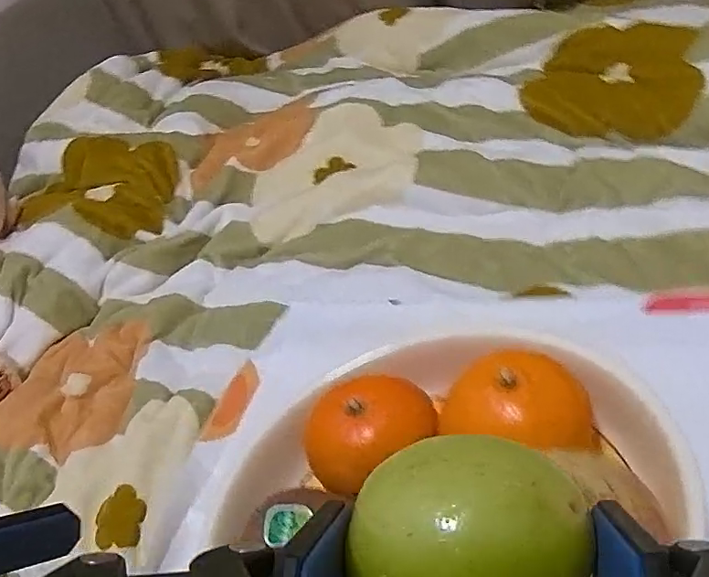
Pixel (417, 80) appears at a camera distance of 1.04 meters.
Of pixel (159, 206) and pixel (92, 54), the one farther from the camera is pixel (92, 54).
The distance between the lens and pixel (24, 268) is 0.91 meters.
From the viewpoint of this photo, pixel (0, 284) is 0.90 meters away.
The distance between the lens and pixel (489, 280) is 0.69 meters.
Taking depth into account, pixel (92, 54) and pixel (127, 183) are 0.57 meters apart.
